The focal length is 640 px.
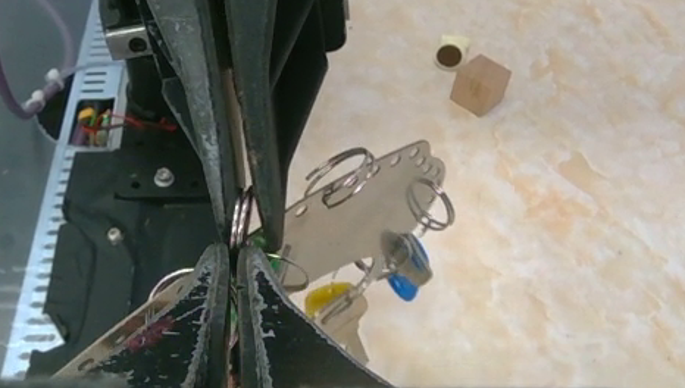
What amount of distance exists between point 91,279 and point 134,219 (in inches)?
2.00

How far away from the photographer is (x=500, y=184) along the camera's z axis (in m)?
0.46

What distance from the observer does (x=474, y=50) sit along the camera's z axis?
0.56 m

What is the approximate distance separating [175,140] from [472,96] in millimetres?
228

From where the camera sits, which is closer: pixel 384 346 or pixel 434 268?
pixel 384 346

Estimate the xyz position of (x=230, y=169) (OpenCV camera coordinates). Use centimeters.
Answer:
(-2.6, -0.6, 14.5)

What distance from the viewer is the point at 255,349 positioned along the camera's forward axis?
0.09m

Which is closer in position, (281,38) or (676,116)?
(281,38)

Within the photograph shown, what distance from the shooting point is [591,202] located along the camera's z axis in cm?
46.2

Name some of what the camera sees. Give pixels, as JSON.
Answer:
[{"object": "keyring", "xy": [240, 216]}]

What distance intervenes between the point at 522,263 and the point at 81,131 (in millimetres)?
320

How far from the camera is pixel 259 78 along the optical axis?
0.14 meters

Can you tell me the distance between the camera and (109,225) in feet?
1.31

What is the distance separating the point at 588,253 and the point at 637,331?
0.06 m

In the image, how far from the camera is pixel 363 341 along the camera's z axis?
0.38 metres

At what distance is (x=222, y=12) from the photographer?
0.15 meters

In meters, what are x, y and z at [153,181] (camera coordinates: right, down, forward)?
(-0.129, -0.008, 0.421)

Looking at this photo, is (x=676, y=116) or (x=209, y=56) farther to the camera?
(x=676, y=116)
